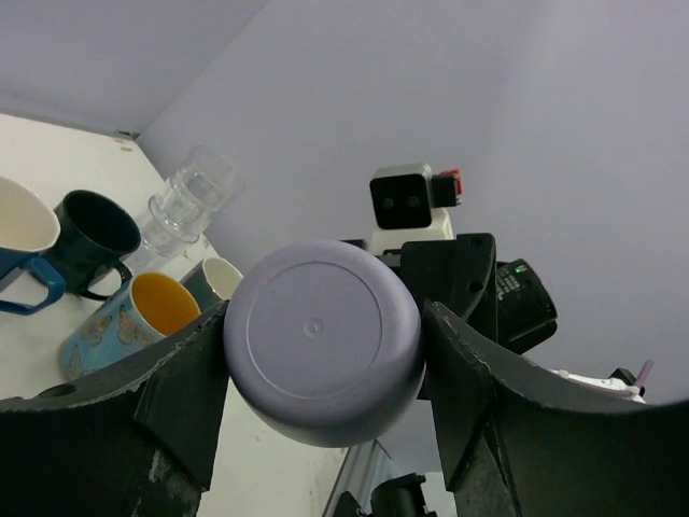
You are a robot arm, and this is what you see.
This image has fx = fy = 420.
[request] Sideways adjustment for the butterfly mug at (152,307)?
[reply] Left by 20.3 cm.
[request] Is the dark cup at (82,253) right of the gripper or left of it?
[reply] Left.
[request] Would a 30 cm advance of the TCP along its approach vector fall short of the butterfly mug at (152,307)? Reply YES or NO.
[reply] NO.
